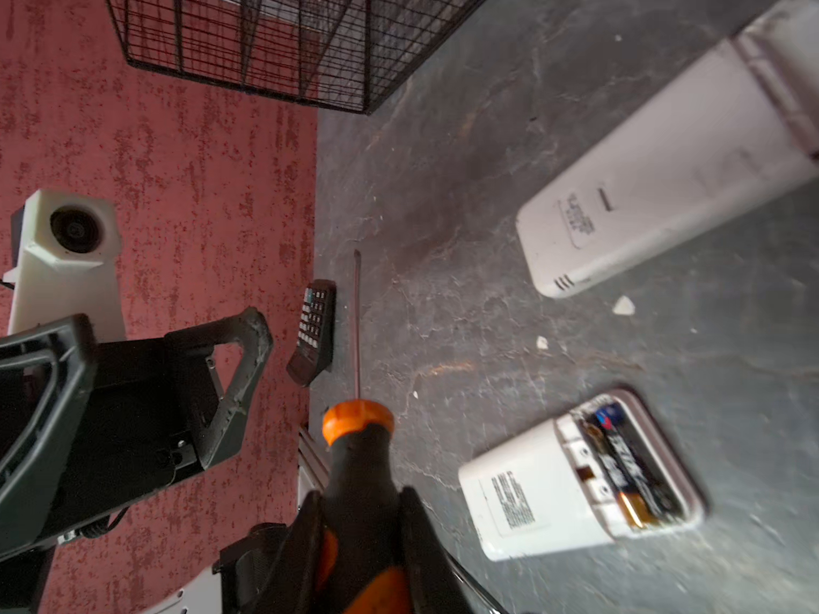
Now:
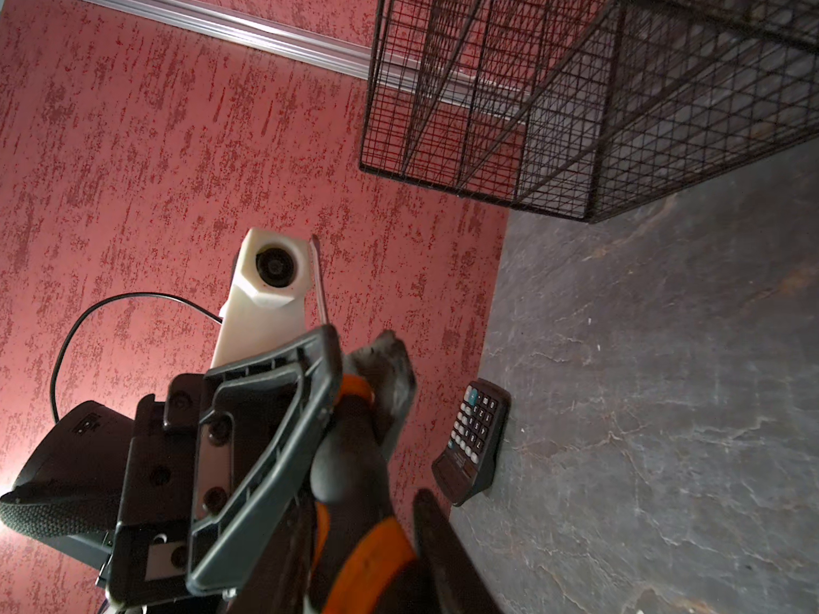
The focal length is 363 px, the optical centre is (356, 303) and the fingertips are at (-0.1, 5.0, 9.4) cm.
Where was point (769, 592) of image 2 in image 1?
[465, 337]
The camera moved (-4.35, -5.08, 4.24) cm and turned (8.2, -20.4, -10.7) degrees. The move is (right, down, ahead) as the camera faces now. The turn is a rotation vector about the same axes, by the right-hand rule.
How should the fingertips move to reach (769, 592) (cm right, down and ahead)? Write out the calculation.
Match in image 1: (465, 337)
Lens distortion: small, but non-square pixels can throw off triangulation
Estimated depth ≈ 17.7 cm
Right of the camera ≈ 20.3 cm
Down from the camera ≈ 13.3 cm
From the fingertips = (right, down, depth) − fingertips = (20.3, 13.3, 17.7) − (-0.1, 5.0, 9.4) = (20.4, 8.3, 8.3) cm
If I closed now, would that point be between the fingertips? no
